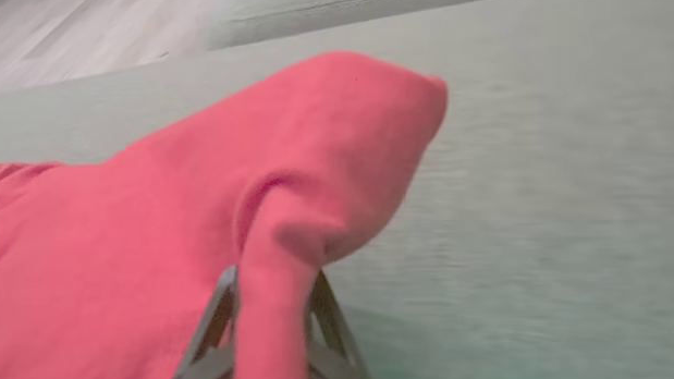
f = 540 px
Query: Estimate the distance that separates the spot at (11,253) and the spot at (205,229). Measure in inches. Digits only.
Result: 2.7
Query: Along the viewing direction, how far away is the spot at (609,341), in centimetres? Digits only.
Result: 13.9
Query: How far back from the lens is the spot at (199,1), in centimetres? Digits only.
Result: 163.9
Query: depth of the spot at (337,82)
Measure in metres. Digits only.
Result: 0.111
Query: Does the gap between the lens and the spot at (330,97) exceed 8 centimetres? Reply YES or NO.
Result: YES.
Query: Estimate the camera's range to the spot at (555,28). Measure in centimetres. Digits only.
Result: 27.2
